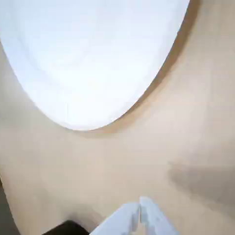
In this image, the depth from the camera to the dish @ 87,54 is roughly one hundred nine millimetres.
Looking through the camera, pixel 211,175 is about eighty-nine millimetres away.
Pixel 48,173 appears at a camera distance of one hundred eighty-two millimetres.
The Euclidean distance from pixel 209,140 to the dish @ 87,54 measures eighty-three millimetres.
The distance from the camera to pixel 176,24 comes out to seventy-four millimetres.
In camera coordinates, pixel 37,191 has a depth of two hundred fifteen millimetres.
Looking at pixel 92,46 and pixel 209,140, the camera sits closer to pixel 209,140.
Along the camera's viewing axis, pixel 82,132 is one hundred thirty-two millimetres out.
